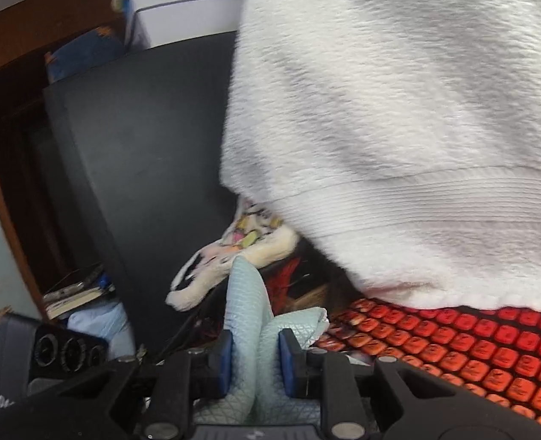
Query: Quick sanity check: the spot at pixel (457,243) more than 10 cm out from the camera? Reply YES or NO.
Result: YES
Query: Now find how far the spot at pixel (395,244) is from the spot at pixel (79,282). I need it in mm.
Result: Close to 404 mm.
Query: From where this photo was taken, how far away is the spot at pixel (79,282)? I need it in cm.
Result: That's 38.7 cm.
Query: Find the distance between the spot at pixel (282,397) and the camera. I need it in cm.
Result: Depth: 9.2 cm.
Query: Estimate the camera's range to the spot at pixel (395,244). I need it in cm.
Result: The depth is 24.8 cm.
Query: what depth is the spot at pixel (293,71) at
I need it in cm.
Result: Close to 25.2 cm.
